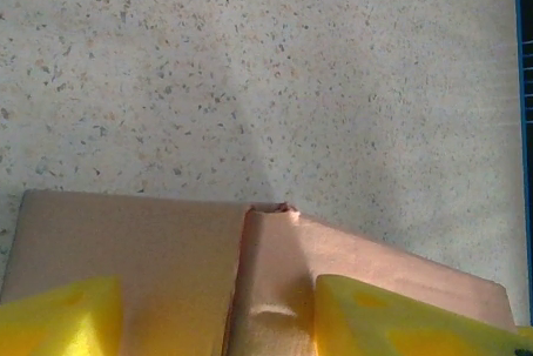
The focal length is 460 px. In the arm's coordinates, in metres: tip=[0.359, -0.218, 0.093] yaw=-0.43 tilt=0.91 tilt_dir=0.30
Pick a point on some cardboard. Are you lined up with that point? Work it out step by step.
Cardboard: pixel (201, 343)
Going straight down, the gripper lands at: (213, 300)
Offset right in the picture ≈ -0.010 m
Offset up in the picture ≈ -0.004 m
Picture right, in the arm's axes = (cos(yaw), sin(yaw)) = (cos(-0.43), sin(-0.43)) = (0.909, -0.417)
Picture up, in the arm's axes = (-sin(yaw), cos(yaw)) = (0.417, 0.909)
Move = offset right × picture right + offset up × picture up = -0.010 × (0.909, -0.417) + (-0.004) × (0.417, 0.909) = (-0.011, 0.001) m
Goal = tip + move = (0.359, -0.218) + (-0.011, 0.001) = (0.348, -0.217) m
Length of the move = √((-0.011)² + 0.001²) = 0.011 m
Lined up (within 0.02 m)? 0.011 < 0.02, so yes
